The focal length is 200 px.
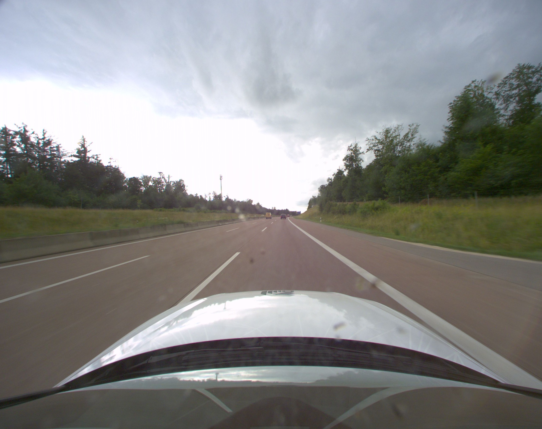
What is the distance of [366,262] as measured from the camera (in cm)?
630

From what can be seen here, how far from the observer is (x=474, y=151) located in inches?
946

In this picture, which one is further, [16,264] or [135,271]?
[16,264]

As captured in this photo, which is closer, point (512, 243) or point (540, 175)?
point (512, 243)

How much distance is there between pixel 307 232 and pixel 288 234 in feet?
6.95

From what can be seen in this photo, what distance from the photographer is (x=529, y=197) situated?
14056 millimetres

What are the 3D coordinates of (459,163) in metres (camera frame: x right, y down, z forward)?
(21.09, -5.61, 23.16)

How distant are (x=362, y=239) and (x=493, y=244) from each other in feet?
18.3

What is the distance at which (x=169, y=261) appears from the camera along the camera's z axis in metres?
6.93

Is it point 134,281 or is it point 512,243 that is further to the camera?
point 512,243

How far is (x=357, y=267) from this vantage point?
5783mm

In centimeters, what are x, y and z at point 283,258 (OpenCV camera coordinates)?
(32, 155, 714)

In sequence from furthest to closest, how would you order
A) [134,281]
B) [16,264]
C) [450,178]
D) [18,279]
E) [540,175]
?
[450,178] > [540,175] > [16,264] > [18,279] > [134,281]

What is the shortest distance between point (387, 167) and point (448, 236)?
37551 mm

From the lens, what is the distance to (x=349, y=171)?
73951 mm

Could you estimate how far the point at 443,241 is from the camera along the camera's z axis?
37.8ft

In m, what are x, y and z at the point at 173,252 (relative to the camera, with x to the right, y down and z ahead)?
(-4.36, 1.67, 8.76)

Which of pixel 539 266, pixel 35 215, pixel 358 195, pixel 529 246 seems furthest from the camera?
pixel 358 195

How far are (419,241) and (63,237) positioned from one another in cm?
1754

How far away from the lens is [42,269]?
6088 millimetres

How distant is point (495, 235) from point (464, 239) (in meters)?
1.23

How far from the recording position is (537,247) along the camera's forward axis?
7832mm

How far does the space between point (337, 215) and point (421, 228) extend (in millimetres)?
24932
